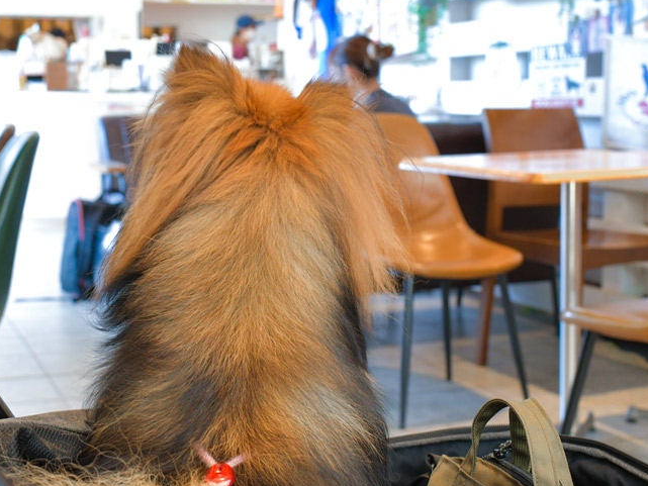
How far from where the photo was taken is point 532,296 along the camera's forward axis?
4.97 m

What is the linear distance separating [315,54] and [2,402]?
8447 millimetres

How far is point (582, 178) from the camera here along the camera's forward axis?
8.66ft

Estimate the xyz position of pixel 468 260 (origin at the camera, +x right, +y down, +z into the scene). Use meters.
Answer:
(0.51, 0.06, 3.37)

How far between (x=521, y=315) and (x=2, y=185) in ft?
11.0

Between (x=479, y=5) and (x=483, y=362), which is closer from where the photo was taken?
(x=483, y=362)

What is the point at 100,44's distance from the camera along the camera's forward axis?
797 centimetres

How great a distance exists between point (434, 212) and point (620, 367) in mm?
1129

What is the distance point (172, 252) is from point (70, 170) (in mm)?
6724

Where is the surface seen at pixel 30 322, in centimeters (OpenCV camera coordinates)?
(-146, 40, 466)

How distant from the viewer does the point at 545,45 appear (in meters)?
5.95

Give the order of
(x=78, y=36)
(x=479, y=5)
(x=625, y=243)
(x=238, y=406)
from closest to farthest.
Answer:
(x=238, y=406)
(x=625, y=243)
(x=479, y=5)
(x=78, y=36)

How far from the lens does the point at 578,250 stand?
291 cm

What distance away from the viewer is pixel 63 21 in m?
10.7

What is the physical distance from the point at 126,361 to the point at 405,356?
2.26 metres

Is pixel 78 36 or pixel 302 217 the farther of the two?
pixel 78 36

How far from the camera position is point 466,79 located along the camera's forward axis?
6.88 m

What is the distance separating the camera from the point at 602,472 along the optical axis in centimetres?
104

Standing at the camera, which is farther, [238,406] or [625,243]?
[625,243]

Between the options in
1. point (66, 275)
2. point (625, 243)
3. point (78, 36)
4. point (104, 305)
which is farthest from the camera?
point (78, 36)

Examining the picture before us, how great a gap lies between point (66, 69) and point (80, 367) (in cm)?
440

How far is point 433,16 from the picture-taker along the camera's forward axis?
692 cm

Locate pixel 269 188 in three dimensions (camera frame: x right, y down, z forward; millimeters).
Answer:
(-51, -51, 874)
